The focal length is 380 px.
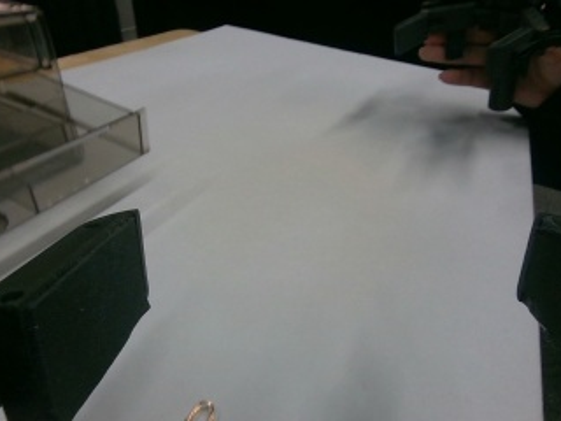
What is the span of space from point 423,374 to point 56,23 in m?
2.112

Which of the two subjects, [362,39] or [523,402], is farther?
[362,39]

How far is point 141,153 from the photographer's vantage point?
0.246 meters

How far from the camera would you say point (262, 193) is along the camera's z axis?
0.912ft

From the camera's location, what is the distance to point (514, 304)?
0.210 metres

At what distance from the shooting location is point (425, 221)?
26.4 cm

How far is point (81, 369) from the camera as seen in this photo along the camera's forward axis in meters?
0.068

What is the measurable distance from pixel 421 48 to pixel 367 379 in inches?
12.84

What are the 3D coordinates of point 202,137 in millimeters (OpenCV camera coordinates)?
(-69, -64, 340)

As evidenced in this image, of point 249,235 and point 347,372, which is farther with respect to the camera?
point 249,235

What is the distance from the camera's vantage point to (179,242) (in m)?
0.232

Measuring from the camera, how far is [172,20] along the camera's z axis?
1213mm

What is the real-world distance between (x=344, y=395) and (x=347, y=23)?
880 mm

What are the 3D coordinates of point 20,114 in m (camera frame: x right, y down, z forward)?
(-0.161, -0.059, 0.241)

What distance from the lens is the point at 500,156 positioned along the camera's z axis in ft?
1.149

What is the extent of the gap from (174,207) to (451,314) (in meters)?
0.183

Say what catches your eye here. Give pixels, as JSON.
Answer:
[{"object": "ring", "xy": [198, 411]}]
